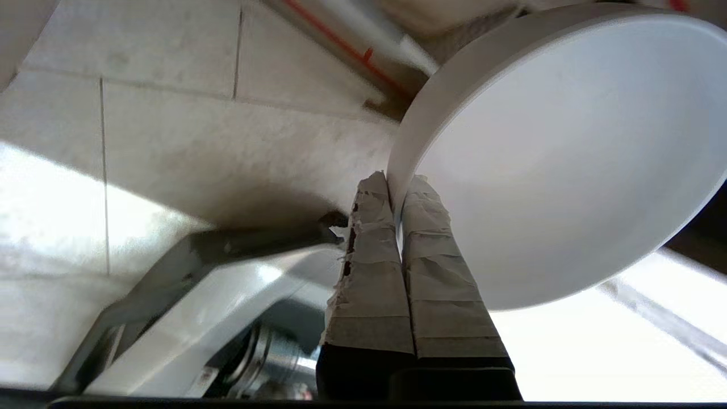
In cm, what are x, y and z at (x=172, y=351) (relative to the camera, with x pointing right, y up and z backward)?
(-23.9, -17.7, -46.7)

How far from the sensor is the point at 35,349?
0.638 metres

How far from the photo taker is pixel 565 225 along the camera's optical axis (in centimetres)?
14.3

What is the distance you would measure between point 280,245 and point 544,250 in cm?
38.0

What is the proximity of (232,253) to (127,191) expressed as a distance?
26.1 cm

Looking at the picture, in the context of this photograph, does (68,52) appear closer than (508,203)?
No

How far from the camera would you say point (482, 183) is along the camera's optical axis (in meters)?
0.141

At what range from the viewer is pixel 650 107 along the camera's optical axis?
0.366ft

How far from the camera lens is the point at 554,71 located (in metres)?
0.107

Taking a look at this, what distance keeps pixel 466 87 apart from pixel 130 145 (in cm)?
63.2

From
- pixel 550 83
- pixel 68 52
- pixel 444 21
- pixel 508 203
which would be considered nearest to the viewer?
pixel 550 83

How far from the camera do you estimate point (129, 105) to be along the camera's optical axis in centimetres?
55.5

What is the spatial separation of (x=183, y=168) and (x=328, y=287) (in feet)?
1.066

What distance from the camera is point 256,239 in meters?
0.499

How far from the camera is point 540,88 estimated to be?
111 mm

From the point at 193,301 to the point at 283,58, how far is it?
39.7cm

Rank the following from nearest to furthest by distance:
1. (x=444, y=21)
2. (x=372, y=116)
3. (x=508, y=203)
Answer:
(x=508, y=203), (x=444, y=21), (x=372, y=116)

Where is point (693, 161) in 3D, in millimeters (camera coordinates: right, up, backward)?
(104, 16, -114)

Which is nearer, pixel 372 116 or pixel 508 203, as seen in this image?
pixel 508 203

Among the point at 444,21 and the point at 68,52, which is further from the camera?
the point at 68,52

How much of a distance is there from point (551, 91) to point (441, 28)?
0.394 meters

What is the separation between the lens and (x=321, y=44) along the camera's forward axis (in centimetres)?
51.3

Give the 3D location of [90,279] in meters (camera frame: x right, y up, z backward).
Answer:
(-0.467, -0.118, -0.633)
